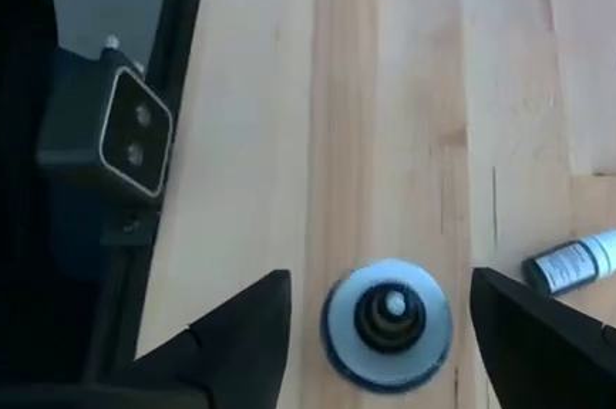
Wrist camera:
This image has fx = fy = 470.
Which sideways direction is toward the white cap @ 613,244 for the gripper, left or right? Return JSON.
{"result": "right"}
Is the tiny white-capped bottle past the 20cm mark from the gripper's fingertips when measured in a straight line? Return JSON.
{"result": false}
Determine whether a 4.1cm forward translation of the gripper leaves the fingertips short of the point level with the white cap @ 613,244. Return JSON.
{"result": true}
